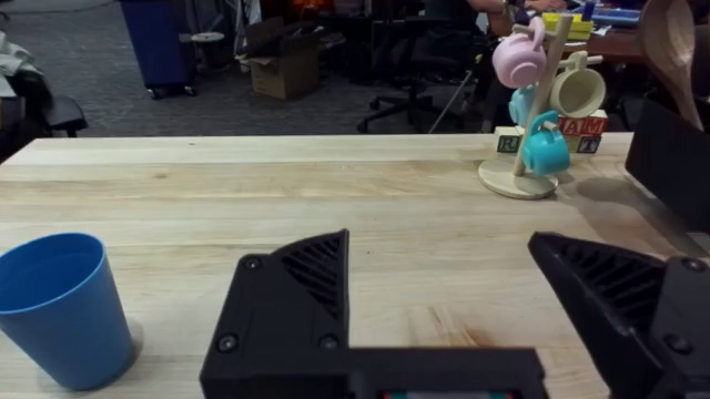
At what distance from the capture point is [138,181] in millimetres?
521

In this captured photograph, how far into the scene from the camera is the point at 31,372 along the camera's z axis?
317 mm

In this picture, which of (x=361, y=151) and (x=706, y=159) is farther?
(x=361, y=151)

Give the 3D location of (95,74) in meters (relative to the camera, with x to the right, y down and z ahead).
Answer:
(-1.895, -0.954, 2.990)

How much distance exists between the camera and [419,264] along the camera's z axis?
40.1 cm

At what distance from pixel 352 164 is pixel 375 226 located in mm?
129

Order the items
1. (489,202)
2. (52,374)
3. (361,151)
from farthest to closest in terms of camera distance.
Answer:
(361,151)
(489,202)
(52,374)

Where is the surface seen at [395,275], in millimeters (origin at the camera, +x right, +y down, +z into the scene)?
(42, 69, 390)

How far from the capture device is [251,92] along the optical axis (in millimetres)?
2721

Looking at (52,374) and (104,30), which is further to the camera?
(104,30)

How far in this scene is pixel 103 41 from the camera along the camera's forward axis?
3.636 metres

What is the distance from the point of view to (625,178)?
52.0cm

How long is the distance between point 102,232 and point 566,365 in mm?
470

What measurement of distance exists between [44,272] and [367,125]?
2092 millimetres

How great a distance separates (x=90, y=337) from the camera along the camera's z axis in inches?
10.91

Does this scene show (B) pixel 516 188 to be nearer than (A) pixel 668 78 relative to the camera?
No

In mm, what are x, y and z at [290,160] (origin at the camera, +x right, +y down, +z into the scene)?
(-84, -59, 553)

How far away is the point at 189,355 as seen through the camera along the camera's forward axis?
0.327 metres

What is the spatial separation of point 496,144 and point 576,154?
0.409 ft

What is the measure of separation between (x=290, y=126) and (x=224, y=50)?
145.9 cm

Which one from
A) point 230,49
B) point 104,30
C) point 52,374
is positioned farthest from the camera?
point 104,30

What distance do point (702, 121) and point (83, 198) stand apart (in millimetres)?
712

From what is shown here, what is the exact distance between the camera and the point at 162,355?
328 millimetres
